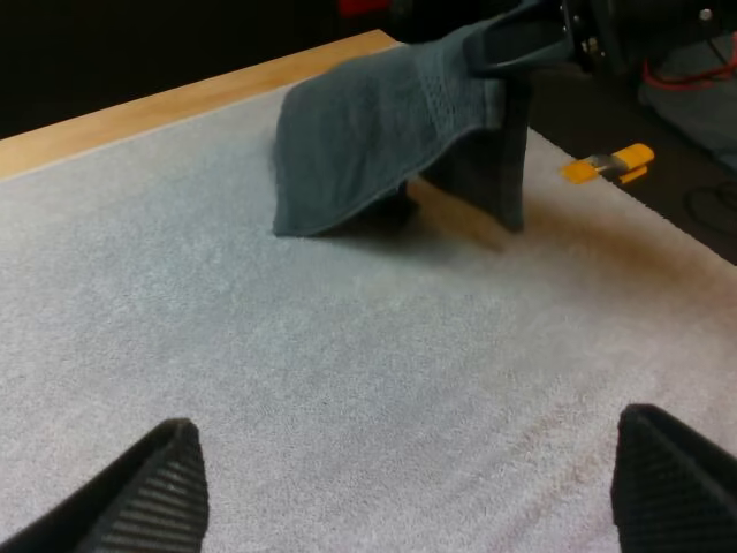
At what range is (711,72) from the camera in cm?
116.5

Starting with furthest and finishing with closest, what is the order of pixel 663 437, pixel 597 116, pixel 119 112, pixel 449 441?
pixel 597 116
pixel 119 112
pixel 449 441
pixel 663 437

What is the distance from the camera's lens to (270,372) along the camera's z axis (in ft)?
1.66

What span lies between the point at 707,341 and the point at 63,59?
0.75 m

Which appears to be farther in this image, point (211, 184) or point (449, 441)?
point (211, 184)

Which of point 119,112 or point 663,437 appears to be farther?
point 119,112

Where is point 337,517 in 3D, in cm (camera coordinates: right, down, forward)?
(-2.8, 14.2, 43.9)

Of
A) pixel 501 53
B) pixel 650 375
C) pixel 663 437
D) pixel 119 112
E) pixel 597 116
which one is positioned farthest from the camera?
pixel 597 116

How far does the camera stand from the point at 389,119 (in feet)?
1.69

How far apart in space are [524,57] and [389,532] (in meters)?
0.30

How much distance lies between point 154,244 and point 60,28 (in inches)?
15.99

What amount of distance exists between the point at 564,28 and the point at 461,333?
257 millimetres

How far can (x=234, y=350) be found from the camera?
512mm

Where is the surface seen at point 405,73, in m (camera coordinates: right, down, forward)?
(0.016, -0.153, 0.496)

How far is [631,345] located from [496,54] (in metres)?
0.28

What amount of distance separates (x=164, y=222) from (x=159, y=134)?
0.12 metres

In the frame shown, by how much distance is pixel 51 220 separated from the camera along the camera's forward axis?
1.873 feet

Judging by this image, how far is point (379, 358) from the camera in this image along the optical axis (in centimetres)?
52.8

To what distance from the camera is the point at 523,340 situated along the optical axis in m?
0.56

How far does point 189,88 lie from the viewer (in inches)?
28.67

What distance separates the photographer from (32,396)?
463 mm

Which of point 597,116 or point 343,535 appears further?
point 597,116

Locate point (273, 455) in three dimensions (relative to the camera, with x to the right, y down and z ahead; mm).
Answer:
(-72, 109, 461)
